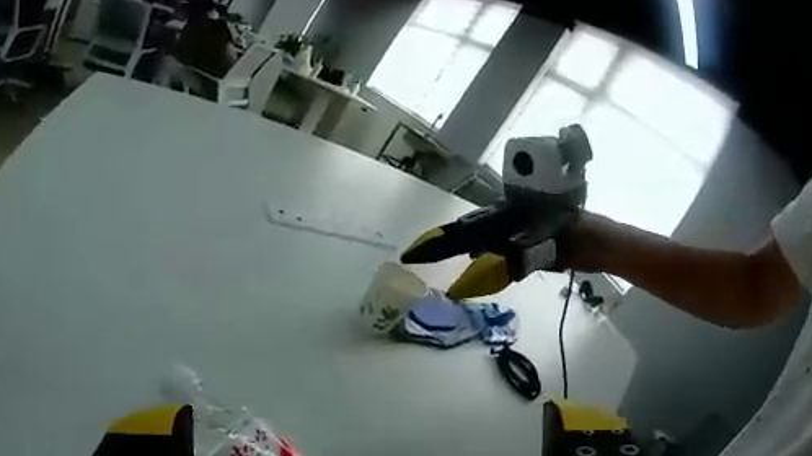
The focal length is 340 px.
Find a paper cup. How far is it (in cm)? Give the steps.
Position in the image: (397, 289)
Edges: (362, 323), (410, 272)
Size in the image = sqrt((410 - 362)**2 + (323 - 272)**2) = 70 px
True size ~ 9.1 cm
Depth = focal length * true size / size in the image = 340 * 9.1 / 70 = 44.2 cm
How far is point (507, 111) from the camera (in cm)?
279.5
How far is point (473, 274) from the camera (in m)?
0.242
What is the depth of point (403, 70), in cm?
402.0
